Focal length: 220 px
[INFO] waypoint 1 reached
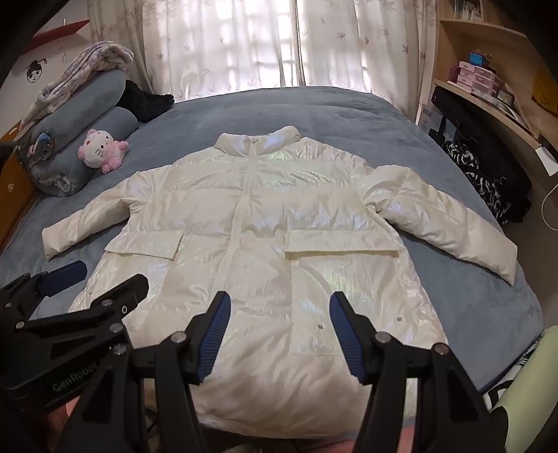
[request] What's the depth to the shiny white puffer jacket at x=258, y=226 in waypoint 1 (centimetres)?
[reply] 35.3
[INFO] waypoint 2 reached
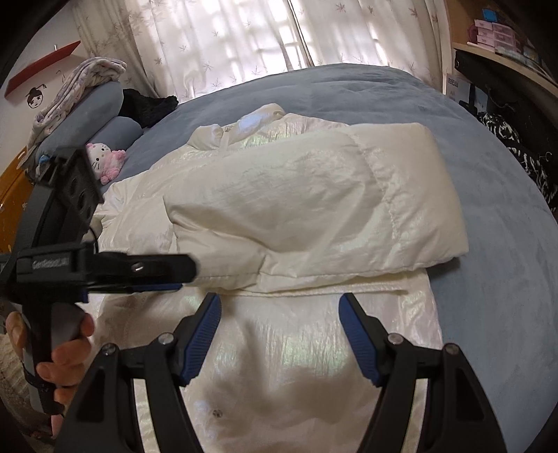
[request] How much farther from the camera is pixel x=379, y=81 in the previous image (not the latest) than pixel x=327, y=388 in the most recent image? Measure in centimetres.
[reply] 89.3
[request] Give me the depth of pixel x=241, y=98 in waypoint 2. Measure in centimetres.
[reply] 73.0
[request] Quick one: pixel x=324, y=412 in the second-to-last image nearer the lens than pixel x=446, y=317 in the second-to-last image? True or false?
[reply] true
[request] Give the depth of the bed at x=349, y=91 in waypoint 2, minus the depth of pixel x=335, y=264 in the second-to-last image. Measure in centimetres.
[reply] 25.7
